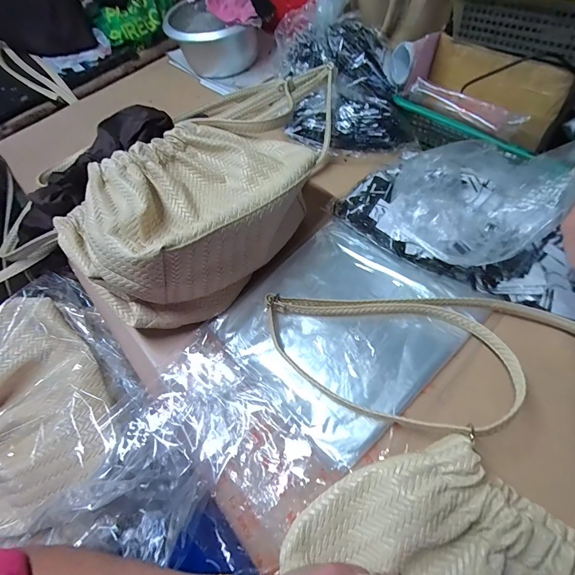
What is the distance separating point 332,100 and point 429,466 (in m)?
0.535

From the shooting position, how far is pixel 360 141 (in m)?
0.519

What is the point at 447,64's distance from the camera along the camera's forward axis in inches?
18.95

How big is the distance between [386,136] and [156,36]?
34.14 inches

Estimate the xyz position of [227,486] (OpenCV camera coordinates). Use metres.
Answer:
(-0.061, 0.201, 0.321)

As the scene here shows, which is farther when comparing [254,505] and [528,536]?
[254,505]

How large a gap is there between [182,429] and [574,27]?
62.4 cm

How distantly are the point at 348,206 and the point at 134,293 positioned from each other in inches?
12.26

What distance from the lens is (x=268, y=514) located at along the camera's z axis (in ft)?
0.998

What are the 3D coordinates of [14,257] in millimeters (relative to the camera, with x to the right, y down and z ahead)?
(-439, -48, 510)

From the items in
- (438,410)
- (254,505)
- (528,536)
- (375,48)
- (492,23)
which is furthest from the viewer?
(375,48)

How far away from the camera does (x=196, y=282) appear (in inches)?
13.35

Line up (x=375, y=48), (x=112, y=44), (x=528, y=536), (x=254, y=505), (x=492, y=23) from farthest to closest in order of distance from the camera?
(x=112, y=44) > (x=375, y=48) > (x=492, y=23) > (x=254, y=505) > (x=528, y=536)

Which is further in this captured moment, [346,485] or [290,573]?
[346,485]

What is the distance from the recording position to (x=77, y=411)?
398mm

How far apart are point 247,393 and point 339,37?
55.9 cm

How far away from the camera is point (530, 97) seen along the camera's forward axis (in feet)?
1.398

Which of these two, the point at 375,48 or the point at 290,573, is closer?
the point at 290,573

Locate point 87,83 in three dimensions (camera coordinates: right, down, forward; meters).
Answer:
(-0.561, -0.572, 0.889)

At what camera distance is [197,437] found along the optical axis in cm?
33.5

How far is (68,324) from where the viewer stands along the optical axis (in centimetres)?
48.5

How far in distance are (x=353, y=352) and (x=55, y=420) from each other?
38.4cm

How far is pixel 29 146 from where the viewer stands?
0.740 meters
